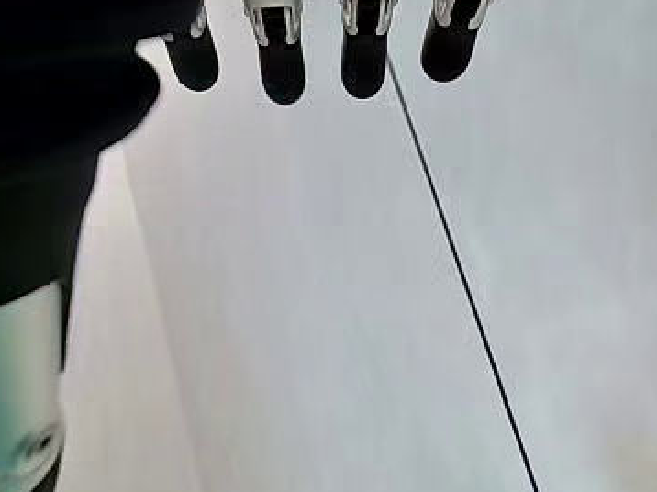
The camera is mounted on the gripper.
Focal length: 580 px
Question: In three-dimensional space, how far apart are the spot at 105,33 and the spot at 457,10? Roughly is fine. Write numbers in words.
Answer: fourteen centimetres

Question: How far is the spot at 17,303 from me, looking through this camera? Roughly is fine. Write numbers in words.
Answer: nine centimetres

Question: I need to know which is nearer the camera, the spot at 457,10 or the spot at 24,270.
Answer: the spot at 24,270

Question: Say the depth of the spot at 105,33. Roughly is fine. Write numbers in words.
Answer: six centimetres

